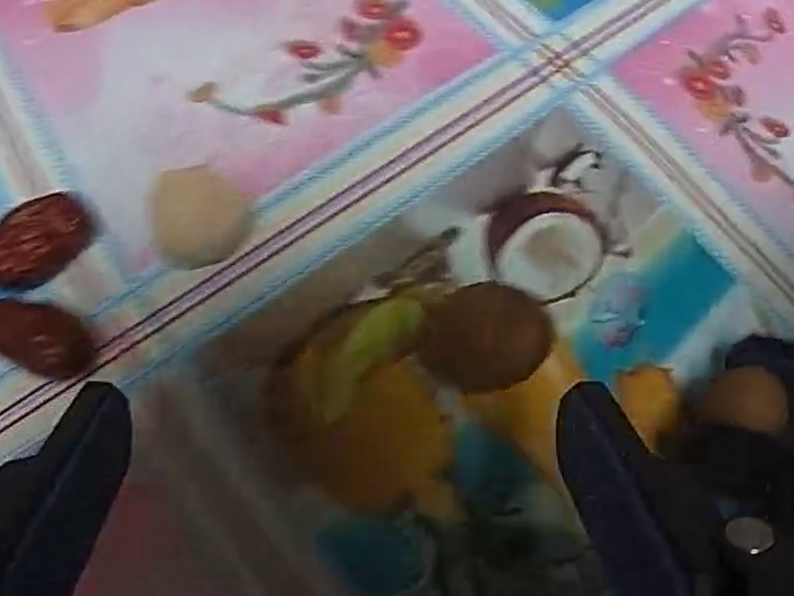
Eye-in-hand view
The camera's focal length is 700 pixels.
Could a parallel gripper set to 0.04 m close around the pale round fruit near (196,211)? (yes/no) yes
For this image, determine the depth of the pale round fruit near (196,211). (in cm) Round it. 16 cm
